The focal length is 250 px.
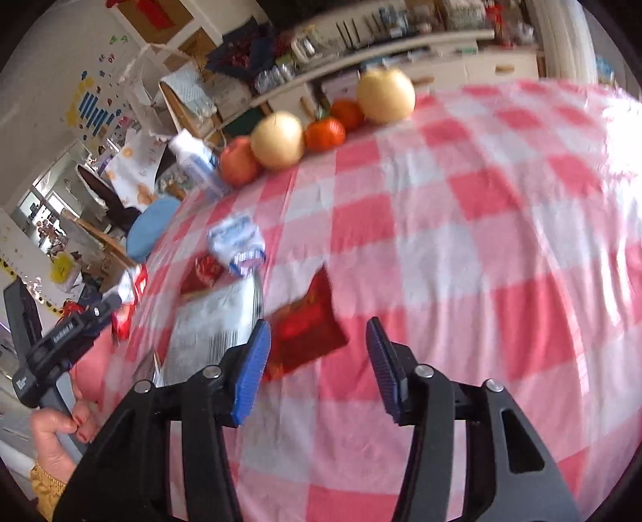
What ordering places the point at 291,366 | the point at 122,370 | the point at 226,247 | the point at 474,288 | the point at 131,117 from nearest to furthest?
the point at 474,288 < the point at 291,366 < the point at 226,247 < the point at 122,370 < the point at 131,117

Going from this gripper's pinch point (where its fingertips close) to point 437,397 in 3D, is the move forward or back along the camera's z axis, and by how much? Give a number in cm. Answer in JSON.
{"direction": "back", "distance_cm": 7.2}

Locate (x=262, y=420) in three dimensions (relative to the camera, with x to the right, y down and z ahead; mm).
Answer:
(-38, 108, 140)

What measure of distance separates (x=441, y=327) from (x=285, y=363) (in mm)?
105

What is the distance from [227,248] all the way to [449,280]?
7.62 inches

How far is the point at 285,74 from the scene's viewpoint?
101.5 centimetres

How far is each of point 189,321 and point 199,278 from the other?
4.5 cm

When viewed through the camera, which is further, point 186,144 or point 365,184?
point 186,144

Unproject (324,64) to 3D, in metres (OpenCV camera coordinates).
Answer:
(0.040, -1.042, 0.992)

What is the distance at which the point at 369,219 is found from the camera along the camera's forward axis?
20.2 cm

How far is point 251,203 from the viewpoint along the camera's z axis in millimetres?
322

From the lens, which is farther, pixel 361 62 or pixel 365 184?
pixel 361 62

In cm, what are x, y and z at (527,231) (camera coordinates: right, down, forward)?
(14.7, -2.2, 12.4)

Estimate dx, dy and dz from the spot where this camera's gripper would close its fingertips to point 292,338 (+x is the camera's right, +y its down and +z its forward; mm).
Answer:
(-19, 18, 40)

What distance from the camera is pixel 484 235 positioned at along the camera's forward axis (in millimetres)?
142

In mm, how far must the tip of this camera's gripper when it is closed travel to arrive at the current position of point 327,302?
46

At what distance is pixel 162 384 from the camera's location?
0.189 meters

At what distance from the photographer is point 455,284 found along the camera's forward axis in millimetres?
135

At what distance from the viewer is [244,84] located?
45.85 inches

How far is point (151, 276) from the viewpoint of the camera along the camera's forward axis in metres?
0.370

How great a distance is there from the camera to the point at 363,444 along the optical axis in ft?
0.348

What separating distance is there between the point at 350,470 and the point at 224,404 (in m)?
0.092

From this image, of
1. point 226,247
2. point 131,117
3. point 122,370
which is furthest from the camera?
point 131,117

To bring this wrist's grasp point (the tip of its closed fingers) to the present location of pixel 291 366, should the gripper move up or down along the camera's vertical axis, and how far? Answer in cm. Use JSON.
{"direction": "down", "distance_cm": 3.5}

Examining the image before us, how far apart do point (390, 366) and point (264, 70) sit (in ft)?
5.049

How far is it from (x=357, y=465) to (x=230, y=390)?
9.1 cm
